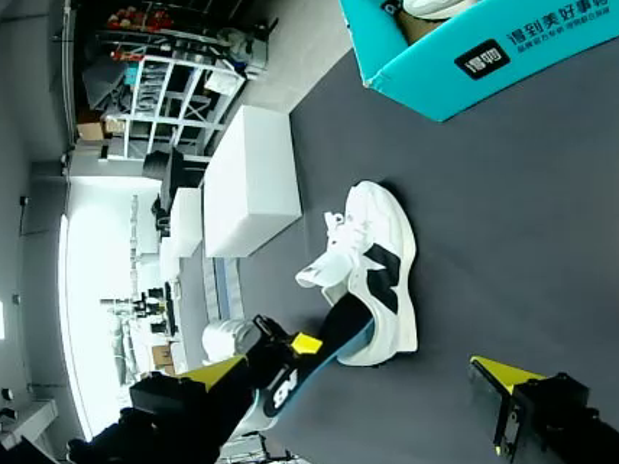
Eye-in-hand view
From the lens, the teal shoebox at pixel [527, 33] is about 214 millimeters away.
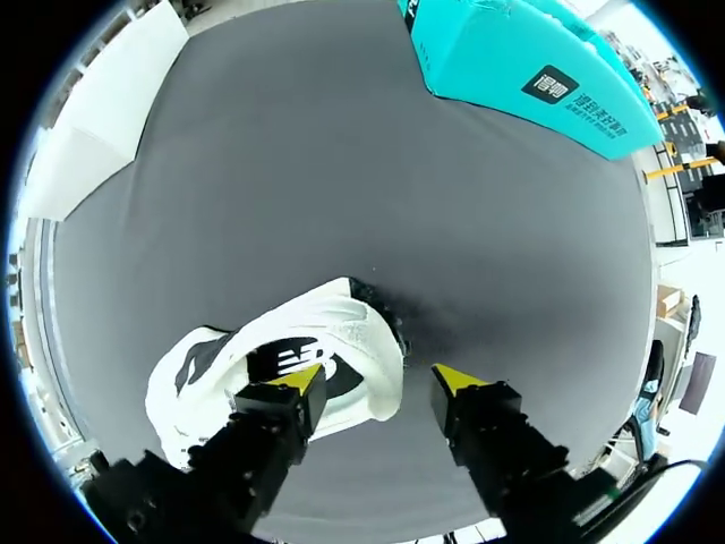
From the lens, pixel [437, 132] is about 203 millimeters away.
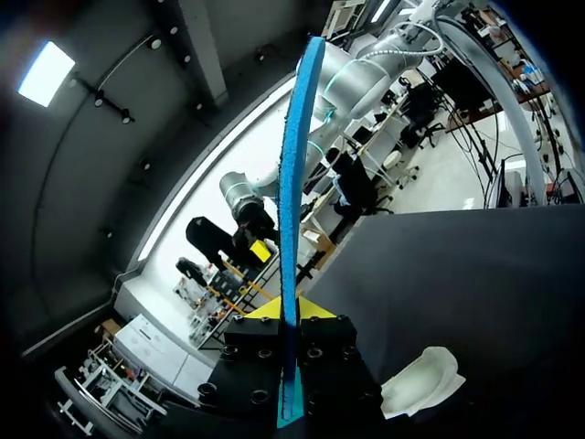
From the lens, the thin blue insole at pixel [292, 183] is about 71 millimeters away.
